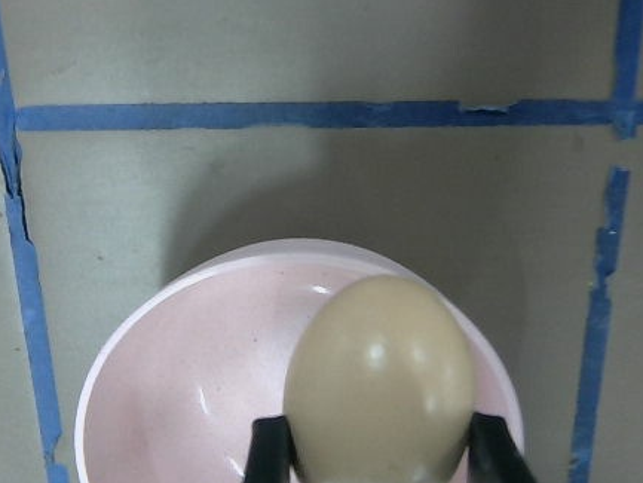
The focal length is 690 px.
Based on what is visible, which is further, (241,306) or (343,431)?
(241,306)

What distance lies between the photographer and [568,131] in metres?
0.262

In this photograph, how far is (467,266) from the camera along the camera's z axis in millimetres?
283

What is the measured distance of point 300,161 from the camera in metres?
0.269

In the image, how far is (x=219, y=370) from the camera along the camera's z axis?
28.8 centimetres

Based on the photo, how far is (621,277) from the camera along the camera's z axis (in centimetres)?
28.3

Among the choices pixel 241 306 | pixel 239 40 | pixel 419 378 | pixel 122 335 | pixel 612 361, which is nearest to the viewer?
pixel 419 378

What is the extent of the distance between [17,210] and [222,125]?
9.1 cm

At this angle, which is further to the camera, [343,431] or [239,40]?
[239,40]

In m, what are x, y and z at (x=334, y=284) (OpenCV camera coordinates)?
(0.005, 0.017, 0.268)

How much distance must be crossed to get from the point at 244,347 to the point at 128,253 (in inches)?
2.42

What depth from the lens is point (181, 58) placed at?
256 millimetres

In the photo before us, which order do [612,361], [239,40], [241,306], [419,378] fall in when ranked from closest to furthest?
[419,378] → [239,40] → [241,306] → [612,361]

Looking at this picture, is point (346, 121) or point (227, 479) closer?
point (346, 121)

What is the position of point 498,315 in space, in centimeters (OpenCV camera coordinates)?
(7.4, 3.1, 29.0)

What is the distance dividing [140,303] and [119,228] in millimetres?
35

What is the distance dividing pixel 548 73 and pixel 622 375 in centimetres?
13.6

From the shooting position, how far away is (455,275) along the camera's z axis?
28.4 centimetres

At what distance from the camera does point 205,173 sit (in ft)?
0.890

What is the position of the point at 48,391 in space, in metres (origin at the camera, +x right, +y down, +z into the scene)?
(-0.121, 0.066, 0.308)

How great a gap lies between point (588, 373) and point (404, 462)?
18.2 cm

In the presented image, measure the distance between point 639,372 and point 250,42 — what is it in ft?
0.701

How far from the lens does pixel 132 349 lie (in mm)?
238
